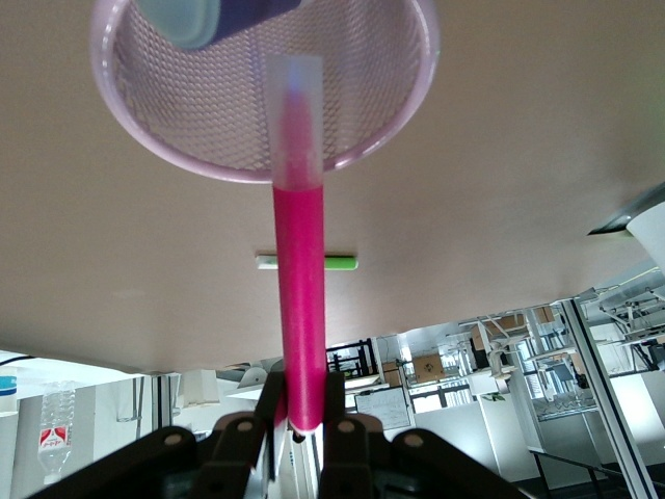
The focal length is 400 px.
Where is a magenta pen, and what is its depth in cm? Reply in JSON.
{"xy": [299, 292], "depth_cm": 12.9}
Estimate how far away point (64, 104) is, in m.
0.22
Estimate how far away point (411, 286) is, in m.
0.68
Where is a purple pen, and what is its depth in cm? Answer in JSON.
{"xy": [208, 16], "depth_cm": 6.9}
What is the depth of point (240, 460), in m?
0.10
